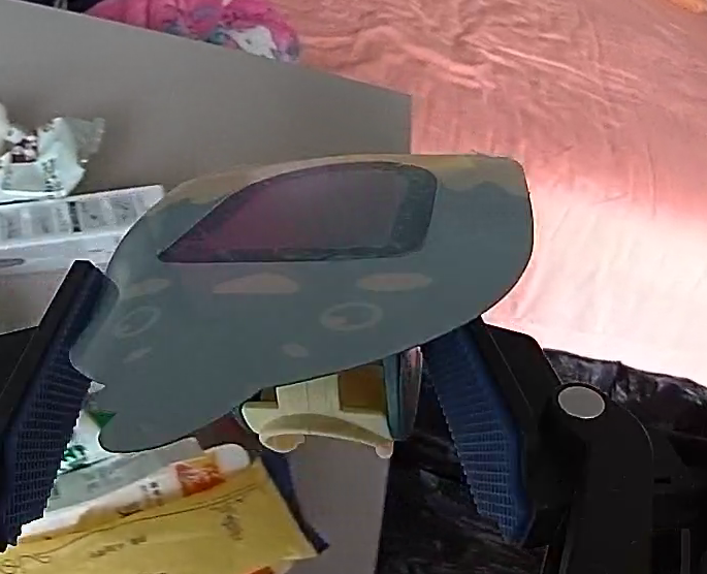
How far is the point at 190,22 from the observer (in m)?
0.499

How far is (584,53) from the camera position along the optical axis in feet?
3.701

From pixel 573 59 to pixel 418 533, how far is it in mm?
919

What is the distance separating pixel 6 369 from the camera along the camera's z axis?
81 millimetres

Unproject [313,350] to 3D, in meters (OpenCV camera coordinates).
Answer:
(-0.005, 0.009, 0.086)

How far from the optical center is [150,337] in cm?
9.0

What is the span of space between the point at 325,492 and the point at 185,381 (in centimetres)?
19.9

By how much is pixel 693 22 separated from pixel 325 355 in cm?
170.2

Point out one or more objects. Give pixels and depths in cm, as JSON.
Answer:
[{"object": "grey table", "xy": [222, 117], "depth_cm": 37.9}, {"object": "white carton", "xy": [15, 241], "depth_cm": 26.4}, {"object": "crumpled wrapper", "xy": [15, 168], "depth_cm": 26.5}, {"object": "flat teal card", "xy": [315, 292], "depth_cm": 8.6}, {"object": "bed", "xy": [552, 86], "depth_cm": 102.8}]

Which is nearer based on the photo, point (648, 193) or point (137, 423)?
point (137, 423)

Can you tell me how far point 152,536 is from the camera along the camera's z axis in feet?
0.678

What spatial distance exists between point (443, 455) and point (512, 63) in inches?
29.82

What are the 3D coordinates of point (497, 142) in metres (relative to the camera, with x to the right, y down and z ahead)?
(0.214, -0.202, 0.901)

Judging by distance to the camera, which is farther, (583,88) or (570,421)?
(583,88)

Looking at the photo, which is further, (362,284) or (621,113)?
(621,113)

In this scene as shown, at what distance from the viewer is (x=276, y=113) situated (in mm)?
394

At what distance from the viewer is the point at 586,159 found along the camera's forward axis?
0.940 meters

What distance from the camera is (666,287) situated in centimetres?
100.5
